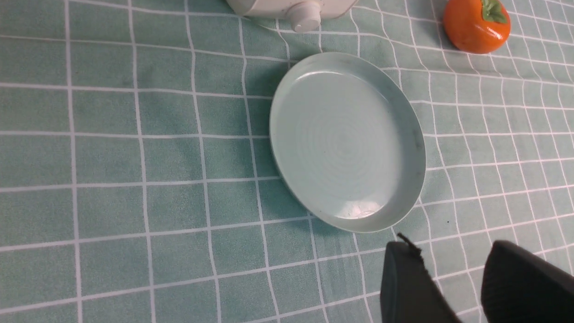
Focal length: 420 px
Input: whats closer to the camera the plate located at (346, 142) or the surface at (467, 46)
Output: plate located at (346, 142)
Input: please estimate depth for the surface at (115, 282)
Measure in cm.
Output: 29.6
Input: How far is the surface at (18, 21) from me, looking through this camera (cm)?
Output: 30.8
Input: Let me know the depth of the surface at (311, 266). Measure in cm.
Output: 37.8
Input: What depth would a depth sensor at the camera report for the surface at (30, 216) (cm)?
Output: 28.1
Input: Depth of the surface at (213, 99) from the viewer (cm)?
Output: 37.1
